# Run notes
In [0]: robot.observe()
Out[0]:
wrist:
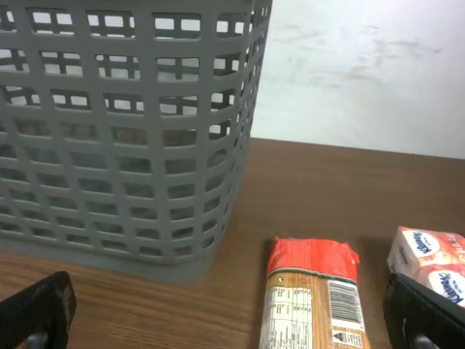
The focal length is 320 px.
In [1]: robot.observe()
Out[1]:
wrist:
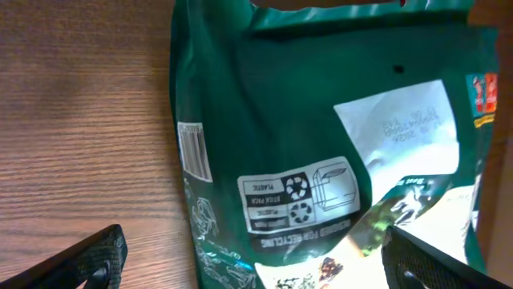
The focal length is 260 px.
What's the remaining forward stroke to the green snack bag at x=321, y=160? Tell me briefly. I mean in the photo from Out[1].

Close to 1.2 centimetres.

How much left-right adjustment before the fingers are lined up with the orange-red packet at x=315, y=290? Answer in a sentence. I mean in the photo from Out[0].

It comes to 7.4 centimetres right.

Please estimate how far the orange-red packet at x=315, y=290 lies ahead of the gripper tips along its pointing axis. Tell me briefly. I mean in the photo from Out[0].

About 13.5 centimetres.

